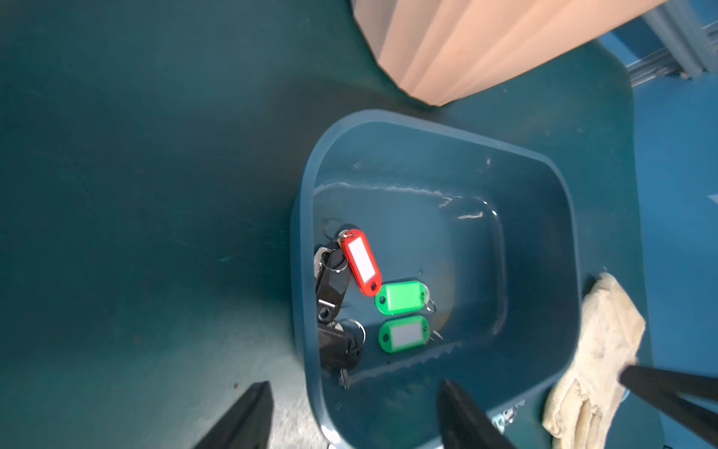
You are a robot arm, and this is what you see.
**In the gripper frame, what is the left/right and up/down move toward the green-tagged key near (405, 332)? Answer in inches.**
Right: 1.5 in; down: 2.4 in

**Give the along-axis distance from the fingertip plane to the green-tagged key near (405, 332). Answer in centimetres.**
~7.9 cm

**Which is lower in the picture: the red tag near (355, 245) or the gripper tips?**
The gripper tips

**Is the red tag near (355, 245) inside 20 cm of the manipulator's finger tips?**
Yep

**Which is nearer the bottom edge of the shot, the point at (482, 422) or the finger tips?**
The point at (482, 422)

